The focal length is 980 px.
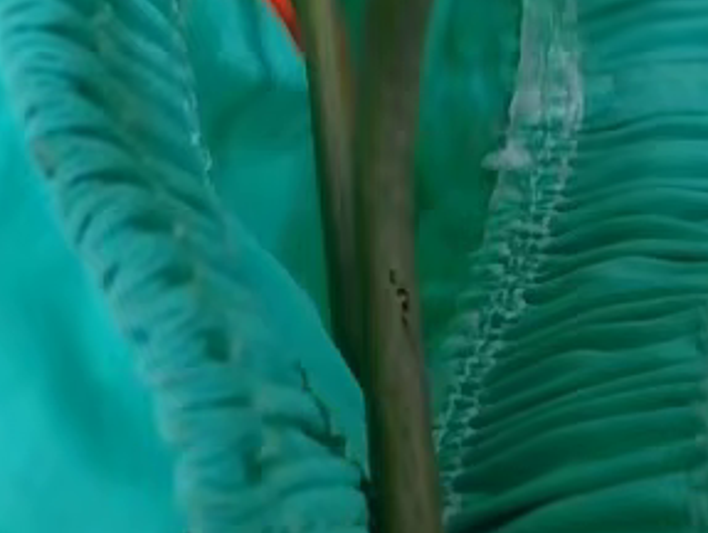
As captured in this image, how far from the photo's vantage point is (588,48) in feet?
0.40

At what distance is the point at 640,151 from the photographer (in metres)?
0.12

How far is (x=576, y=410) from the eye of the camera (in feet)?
0.31

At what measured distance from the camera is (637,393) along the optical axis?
94mm

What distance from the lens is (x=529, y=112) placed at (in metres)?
0.12

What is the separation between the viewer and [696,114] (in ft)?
0.38

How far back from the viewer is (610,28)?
0.397 ft

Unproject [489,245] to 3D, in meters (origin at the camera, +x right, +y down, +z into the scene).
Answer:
(0.016, -0.002, 0.119)

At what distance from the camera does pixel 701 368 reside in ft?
0.31

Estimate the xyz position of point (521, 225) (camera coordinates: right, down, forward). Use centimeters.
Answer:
(1.9, -0.5, 11.7)

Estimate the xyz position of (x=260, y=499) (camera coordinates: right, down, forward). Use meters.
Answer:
(-0.006, 0.015, 0.061)

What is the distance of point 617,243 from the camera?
0.362ft

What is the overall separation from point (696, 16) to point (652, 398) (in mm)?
52
